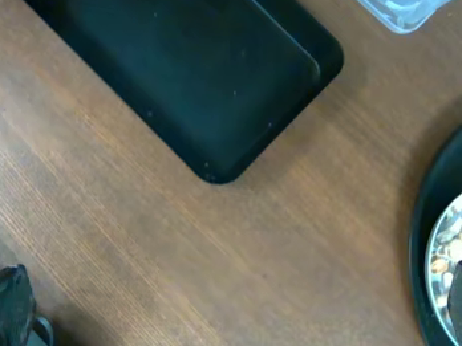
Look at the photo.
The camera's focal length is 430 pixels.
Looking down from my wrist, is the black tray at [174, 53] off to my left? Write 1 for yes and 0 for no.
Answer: 1
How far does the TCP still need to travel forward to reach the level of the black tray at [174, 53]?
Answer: about 0.338 m
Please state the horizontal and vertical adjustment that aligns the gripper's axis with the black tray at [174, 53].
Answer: 0.069 m to the left and 0.041 m down
